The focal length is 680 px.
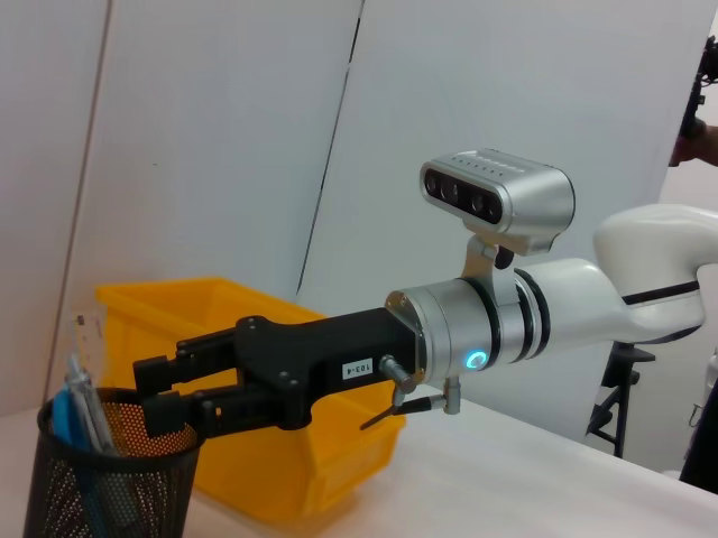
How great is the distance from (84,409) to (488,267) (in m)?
0.228

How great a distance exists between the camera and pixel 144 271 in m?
0.638

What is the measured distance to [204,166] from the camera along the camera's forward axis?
67.3 cm

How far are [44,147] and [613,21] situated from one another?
0.622m

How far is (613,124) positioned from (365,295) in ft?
1.190

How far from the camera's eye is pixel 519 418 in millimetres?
849

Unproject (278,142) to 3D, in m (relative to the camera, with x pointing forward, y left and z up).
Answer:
(0.783, 0.083, 0.148)

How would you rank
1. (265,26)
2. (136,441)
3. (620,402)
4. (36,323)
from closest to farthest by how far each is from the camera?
1. (136,441)
2. (36,323)
3. (265,26)
4. (620,402)

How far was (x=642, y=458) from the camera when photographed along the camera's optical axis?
2534 mm

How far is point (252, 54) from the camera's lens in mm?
694

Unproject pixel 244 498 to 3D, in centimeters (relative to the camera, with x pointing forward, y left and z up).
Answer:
(46.9, 7.3, -15.5)

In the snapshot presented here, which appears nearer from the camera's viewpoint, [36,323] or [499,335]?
[499,335]

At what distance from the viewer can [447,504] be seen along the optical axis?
0.560 metres

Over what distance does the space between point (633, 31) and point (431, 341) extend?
1.877 ft

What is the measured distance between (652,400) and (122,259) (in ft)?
7.690

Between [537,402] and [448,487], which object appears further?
[537,402]

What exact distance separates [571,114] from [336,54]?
0.292 m

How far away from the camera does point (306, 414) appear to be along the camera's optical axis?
1.166 feet

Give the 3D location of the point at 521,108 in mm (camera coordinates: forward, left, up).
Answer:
(820, -202, 196)

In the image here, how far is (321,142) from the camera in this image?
2.868 feet

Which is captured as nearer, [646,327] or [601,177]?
[646,327]

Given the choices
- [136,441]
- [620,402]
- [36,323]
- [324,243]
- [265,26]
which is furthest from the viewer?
[620,402]

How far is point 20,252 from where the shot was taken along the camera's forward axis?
51.1 centimetres
